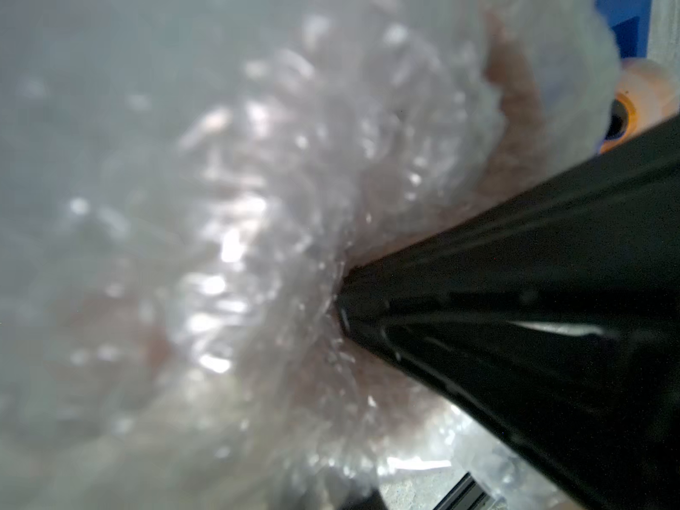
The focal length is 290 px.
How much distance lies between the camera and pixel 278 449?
74 millimetres

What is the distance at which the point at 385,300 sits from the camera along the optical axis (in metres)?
0.081

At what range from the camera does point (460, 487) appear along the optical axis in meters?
0.276

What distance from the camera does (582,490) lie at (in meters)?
0.061

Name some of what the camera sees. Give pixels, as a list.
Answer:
- black wedge [494, 317]

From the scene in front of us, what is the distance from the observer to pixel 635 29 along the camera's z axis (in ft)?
0.495

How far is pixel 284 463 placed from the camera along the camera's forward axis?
0.237 ft

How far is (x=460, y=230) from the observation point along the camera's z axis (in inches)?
2.87

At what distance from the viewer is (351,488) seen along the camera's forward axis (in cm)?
6.6

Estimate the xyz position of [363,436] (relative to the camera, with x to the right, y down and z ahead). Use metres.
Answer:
(0.006, 0.047, 0.079)
